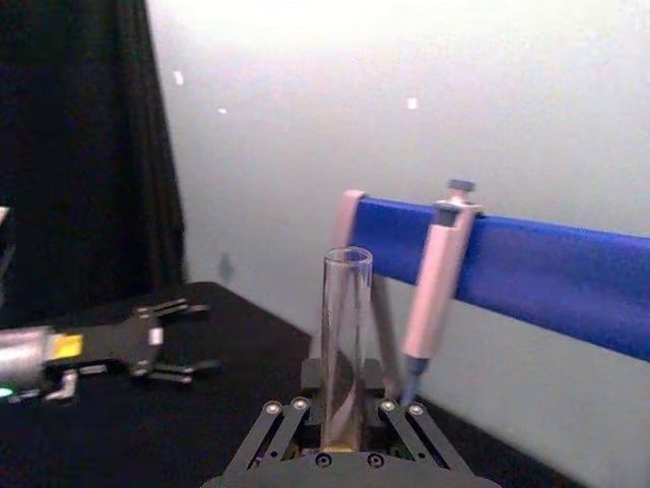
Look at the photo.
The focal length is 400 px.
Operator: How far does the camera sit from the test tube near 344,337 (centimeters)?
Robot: 13.1
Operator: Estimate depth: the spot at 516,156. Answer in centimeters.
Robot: 38.0
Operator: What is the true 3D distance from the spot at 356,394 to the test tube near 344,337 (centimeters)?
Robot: 2.3
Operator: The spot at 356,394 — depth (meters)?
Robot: 0.137
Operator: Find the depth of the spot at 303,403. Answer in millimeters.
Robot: 136
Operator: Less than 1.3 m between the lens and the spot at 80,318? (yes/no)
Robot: yes
